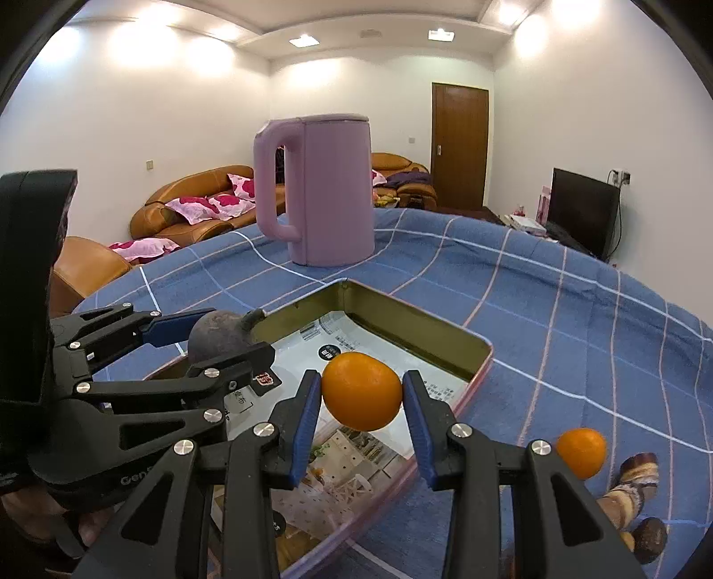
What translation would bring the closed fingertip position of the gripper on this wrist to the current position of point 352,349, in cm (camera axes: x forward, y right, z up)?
(10.5, -0.7, -0.1)

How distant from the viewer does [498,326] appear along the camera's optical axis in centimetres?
25.8

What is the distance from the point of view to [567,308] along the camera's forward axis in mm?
260

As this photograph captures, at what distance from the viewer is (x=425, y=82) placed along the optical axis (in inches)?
118.13

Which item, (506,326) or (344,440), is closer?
(344,440)

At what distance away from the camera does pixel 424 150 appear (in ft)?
11.860

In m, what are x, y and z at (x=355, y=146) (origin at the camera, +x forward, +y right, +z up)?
(0.317, -0.005, 0.211)

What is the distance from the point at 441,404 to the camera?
9.2 centimetres

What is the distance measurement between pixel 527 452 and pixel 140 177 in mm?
2980

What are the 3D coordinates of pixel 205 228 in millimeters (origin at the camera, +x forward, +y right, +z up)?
(1747, -1145, 577)

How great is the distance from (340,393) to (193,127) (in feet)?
11.450

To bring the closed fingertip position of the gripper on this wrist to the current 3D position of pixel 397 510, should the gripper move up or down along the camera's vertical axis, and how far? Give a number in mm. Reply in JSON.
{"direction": "down", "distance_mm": 77}

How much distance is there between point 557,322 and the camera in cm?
25.6

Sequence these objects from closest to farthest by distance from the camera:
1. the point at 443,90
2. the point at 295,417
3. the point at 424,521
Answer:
1. the point at 295,417
2. the point at 424,521
3. the point at 443,90

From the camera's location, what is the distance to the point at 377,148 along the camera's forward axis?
3702mm

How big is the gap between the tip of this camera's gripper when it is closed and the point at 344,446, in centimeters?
6.0

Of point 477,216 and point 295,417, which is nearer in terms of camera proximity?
point 295,417

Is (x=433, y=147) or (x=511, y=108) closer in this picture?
(x=511, y=108)

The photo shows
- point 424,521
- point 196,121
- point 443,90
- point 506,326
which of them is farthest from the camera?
point 443,90

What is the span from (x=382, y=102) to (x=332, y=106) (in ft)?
2.551

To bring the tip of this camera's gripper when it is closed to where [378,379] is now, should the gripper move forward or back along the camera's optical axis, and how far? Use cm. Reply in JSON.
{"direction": "back", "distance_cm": 2.0}

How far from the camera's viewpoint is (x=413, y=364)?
8.56 inches

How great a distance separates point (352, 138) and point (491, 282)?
259 millimetres

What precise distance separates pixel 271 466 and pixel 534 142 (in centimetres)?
312.0

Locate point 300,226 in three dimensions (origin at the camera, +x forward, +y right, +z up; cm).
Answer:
(35.8, -8.0, 10.9)

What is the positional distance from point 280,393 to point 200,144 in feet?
11.284

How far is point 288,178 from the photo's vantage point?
330 mm
